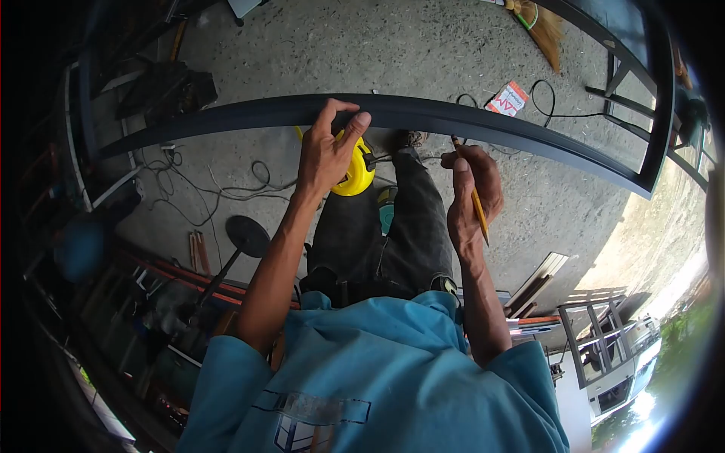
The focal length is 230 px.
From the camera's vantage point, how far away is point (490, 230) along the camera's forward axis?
1.25 metres

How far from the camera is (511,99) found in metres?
0.84

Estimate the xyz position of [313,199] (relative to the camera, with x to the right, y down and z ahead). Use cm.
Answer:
(-6.9, -2.8, 27.5)

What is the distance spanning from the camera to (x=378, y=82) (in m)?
0.89

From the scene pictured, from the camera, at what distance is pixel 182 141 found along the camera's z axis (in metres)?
1.09

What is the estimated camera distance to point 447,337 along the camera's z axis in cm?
30.3

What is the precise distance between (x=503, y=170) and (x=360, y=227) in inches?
36.64

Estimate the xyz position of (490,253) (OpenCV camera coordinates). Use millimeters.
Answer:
(803, 201, 1385)

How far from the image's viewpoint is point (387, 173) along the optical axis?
3.843 ft

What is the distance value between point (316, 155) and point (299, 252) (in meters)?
0.13

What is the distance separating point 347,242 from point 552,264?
1.72 metres

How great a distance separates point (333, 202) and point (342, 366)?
0.42 meters

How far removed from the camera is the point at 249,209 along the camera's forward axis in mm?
1357

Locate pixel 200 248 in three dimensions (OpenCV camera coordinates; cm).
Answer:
(-154.1, 23.3, 168.1)

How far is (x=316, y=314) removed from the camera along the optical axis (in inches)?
12.91

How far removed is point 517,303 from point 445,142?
5.092 ft

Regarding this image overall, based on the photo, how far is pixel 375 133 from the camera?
110.3 cm
